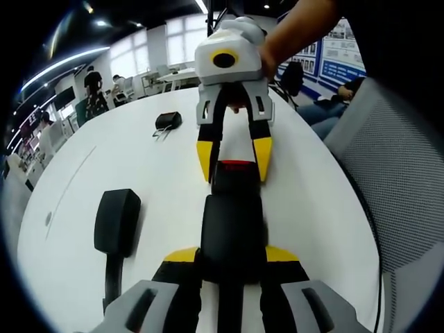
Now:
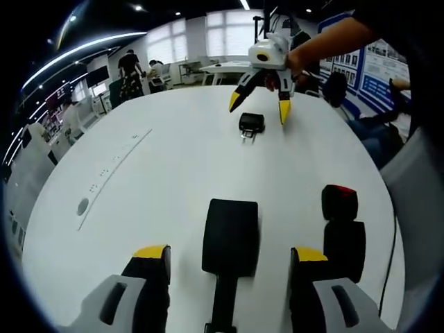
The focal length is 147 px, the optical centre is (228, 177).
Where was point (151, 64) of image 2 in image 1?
[115, 79]
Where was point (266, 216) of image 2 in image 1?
[154, 200]
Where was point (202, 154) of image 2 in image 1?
[123, 157]
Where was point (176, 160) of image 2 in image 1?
[105, 166]
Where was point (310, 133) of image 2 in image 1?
[231, 117]
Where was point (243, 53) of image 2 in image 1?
hidden
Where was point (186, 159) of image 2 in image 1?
[112, 164]
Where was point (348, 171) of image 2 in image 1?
hidden
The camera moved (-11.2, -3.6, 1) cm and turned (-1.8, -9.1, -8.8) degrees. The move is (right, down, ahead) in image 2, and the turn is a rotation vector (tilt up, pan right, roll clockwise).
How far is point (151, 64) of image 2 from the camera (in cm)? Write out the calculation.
Same point in image 1: (115, 79)
Lens distortion: too large to triangulate
Depth by eye ≈ 238.9 cm
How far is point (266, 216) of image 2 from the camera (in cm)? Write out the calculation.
Same point in image 1: (154, 200)
Lens distortion: too large to triangulate
Depth by eye ≈ 16.4 cm
